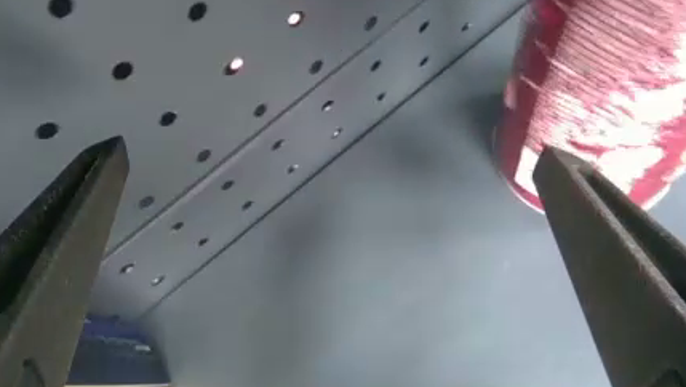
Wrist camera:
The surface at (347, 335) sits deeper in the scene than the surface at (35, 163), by 7.7 centimeters.
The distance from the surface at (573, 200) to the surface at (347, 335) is 11.9 centimeters.
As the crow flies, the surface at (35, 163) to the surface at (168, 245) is 7.5 centimeters.
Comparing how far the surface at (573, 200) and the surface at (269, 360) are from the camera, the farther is the surface at (269, 360).
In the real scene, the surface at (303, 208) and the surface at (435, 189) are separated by 5.6 centimeters, point to point.
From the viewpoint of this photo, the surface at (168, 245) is 19.8 centimeters away.
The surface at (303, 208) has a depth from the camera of 22.6 centimeters.
